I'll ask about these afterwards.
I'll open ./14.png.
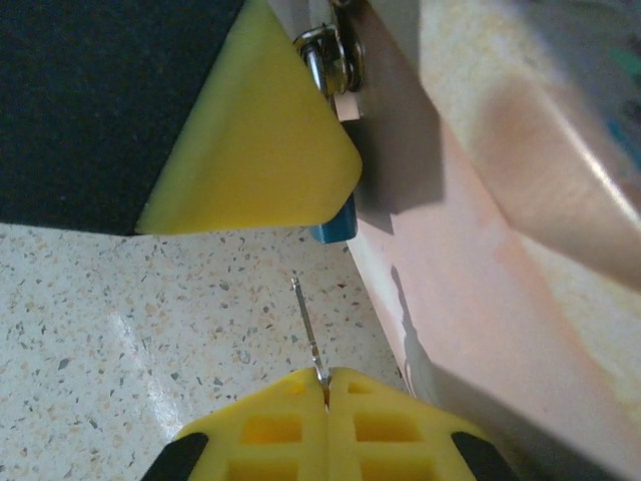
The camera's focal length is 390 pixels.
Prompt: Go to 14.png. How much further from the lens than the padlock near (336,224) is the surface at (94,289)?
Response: 88 mm

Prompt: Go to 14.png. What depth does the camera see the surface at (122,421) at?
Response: 150 mm

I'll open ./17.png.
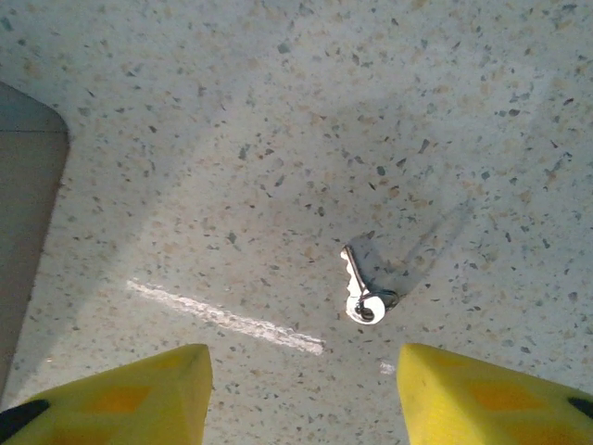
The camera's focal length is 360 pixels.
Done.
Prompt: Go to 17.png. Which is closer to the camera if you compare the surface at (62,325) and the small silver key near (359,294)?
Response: the small silver key near (359,294)

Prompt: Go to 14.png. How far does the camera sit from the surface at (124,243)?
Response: 176 mm

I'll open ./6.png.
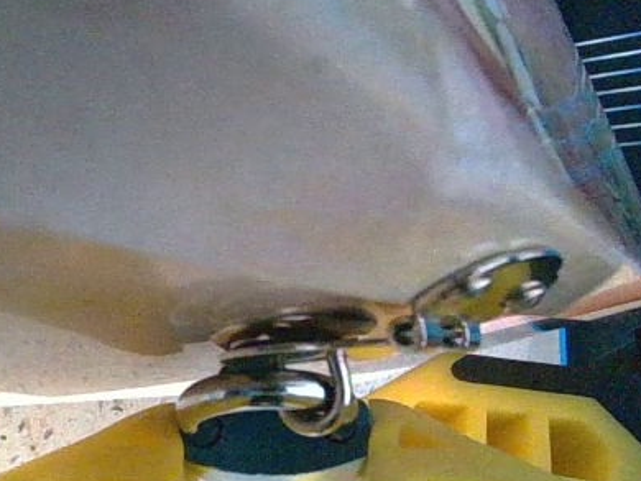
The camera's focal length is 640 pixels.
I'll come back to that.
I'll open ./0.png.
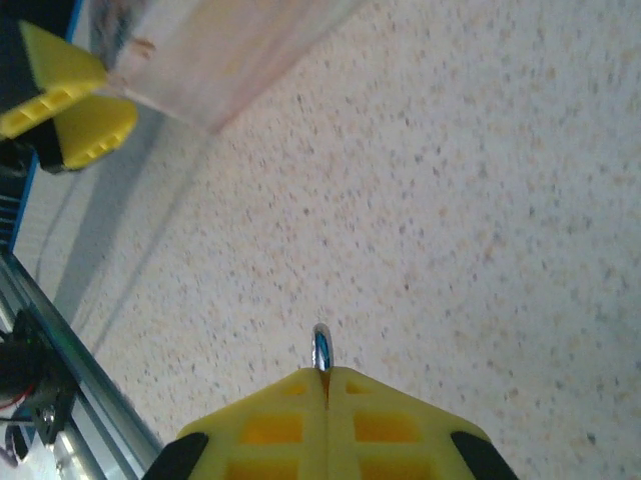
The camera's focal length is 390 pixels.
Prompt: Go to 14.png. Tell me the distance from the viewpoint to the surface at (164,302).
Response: 164 mm

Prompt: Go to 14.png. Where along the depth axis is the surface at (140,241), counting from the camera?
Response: 176 mm

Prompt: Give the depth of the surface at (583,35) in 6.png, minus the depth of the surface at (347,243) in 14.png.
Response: 528 mm

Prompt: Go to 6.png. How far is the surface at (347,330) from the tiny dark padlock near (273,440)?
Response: 17 mm

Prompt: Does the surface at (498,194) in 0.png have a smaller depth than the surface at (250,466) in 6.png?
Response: no

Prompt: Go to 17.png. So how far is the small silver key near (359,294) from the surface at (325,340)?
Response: 24 mm

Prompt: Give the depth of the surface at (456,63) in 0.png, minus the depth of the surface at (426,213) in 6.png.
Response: 118 mm

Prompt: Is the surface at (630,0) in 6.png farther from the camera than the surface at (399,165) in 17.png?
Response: yes

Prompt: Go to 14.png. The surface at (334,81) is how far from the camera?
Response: 81 mm

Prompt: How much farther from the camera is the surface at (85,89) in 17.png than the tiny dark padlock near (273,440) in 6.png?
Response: 48 mm

